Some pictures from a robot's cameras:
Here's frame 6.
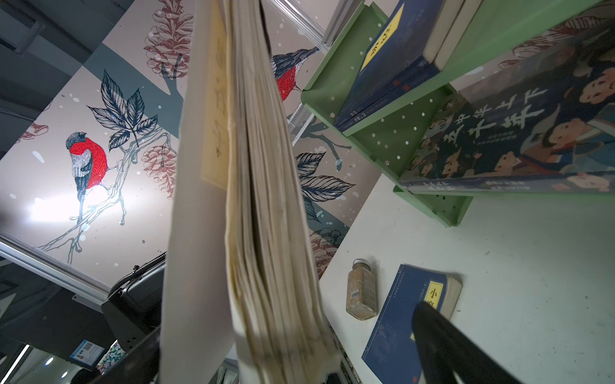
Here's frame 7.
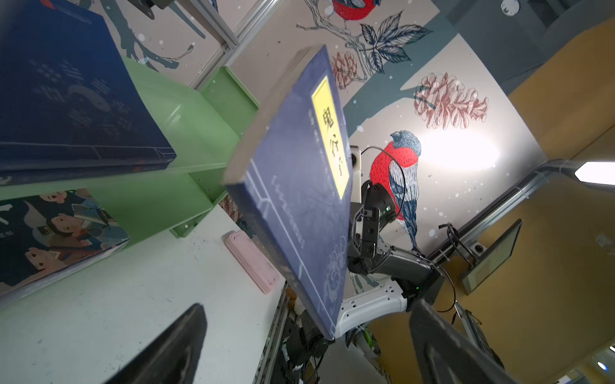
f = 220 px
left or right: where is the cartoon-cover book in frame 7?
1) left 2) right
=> 1)
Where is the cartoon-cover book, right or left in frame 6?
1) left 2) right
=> 2)
